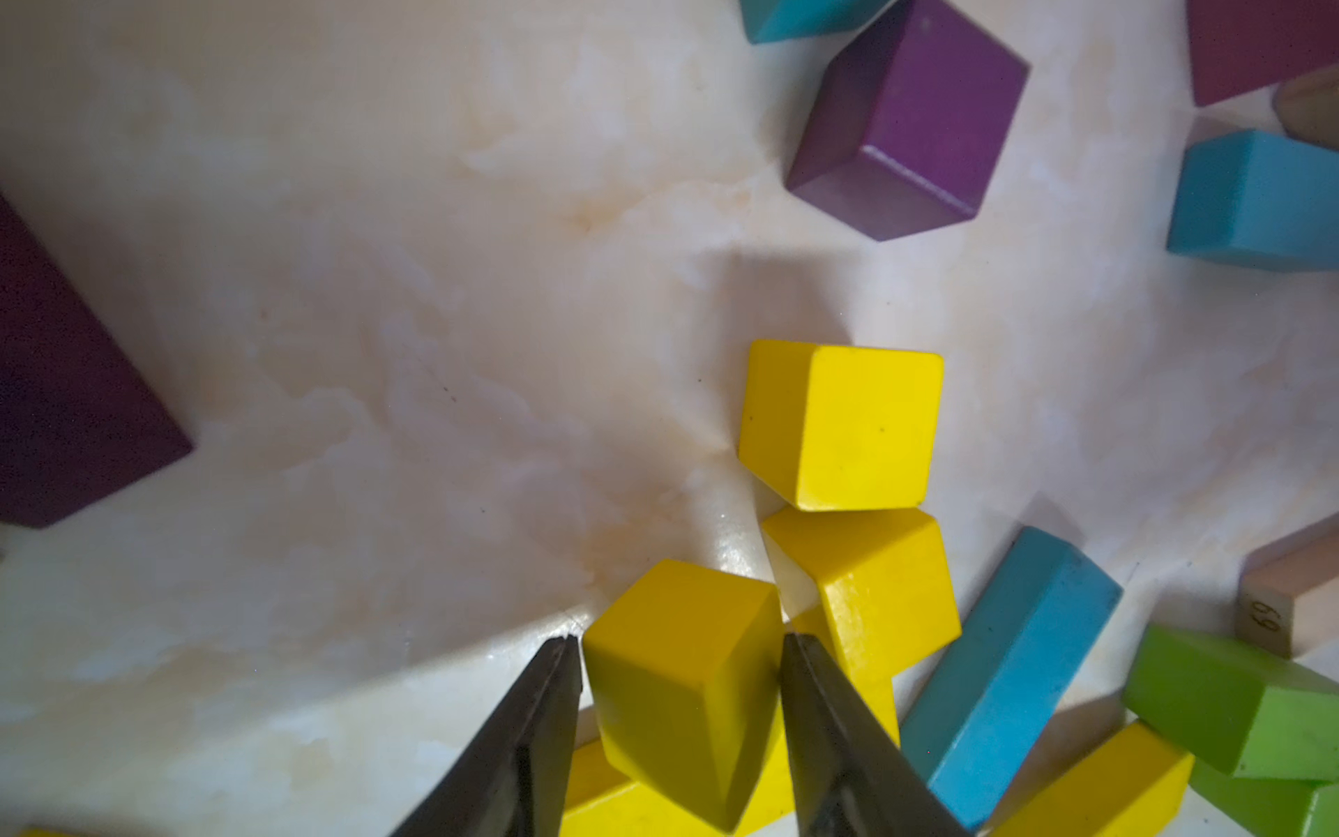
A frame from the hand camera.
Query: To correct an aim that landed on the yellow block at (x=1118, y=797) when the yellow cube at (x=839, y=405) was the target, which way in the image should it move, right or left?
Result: left
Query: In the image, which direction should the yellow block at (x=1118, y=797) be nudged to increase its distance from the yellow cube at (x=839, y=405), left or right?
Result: right
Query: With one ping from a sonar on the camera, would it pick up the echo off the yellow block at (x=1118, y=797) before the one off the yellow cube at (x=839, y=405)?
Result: no
